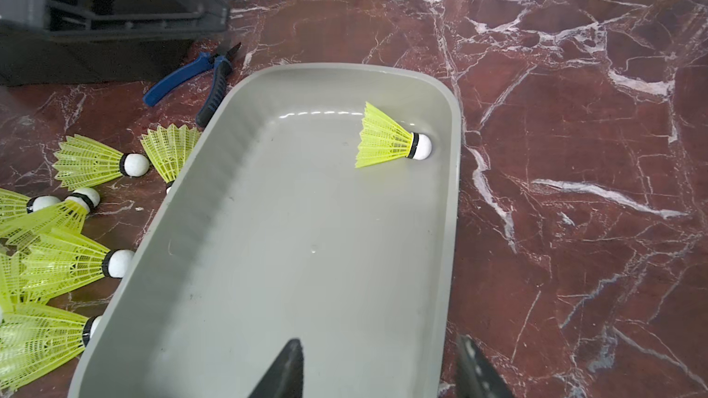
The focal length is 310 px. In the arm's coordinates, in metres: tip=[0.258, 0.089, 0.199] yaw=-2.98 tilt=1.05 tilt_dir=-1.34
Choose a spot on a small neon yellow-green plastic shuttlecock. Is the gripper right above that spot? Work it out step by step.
Small neon yellow-green plastic shuttlecock: at (42, 335)
Where the gripper would land: (407, 382)
Error right in the picture ≈ -0.320 m
Error up in the picture ≈ 0.032 m
Picture right, in the arm's axes = (cos(yaw), sin(yaw)) = (cos(-2.98), sin(-2.98)) = (-0.987, -0.161)
Picture up, in the arm's axes = (-sin(yaw), cos(yaw)) = (0.161, -0.987)
Move = error right × picture right + error up × picture up = -0.320 × (-0.987, -0.161) + 0.032 × (0.161, -0.987) = (0.321, 0.020) m
Goal = tip + move = (0.258, 0.089) + (0.321, 0.020) = (0.579, 0.109) m
Distance to move = √(0.321² + 0.020²) = 0.322 m
Lined up (within 0.02 m)? 0.322 ≥ 0.02, so no
